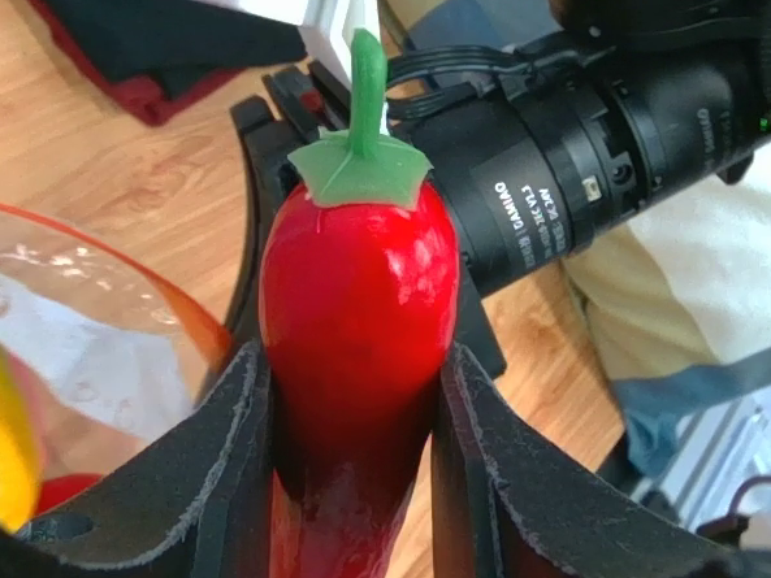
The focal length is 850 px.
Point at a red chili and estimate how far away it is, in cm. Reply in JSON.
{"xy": [359, 269], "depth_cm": 11.6}
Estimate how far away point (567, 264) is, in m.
0.720
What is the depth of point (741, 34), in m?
0.204
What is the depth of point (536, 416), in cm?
66.4
